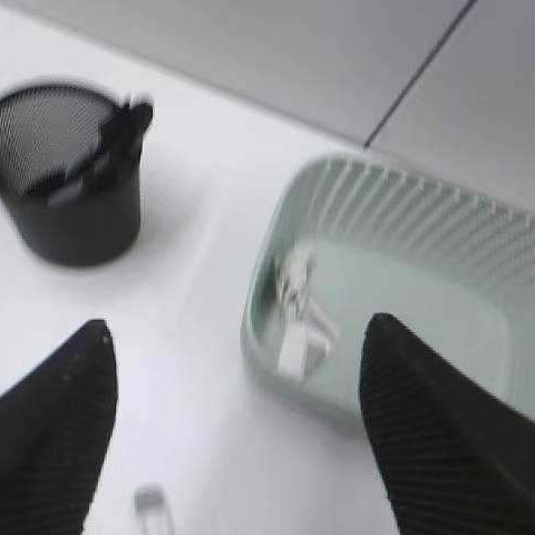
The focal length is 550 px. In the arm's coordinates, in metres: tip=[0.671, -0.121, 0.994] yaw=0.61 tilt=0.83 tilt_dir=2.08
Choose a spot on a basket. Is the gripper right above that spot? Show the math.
Basket: at (425, 223)
Going straight down, the gripper lands at: (197, 433)
Gap right in the image ~ 0.142 m
Gap up in the image ~ 0.126 m
Image right, in the arm's axes = (cos(yaw), sin(yaw)) = (cos(0.61), sin(0.61)) = (0.820, 0.573)
Image up, in the arm's axes = (-sin(yaw), cos(yaw)) = (-0.573, 0.820)
Move = gap right * image right + gap up * image up = 0.142 * (0.820, 0.573) + 0.126 * (-0.573, 0.820) = (0.044, 0.185) m
Target = tip + move = (0.671, -0.121) + (0.044, 0.185) = (0.715, 0.064) m
Distance to move = sqrt(0.044**2 + 0.185**2) = 0.190 m
Lined up (within 0.02 m)? 0.190 >= 0.02, so no
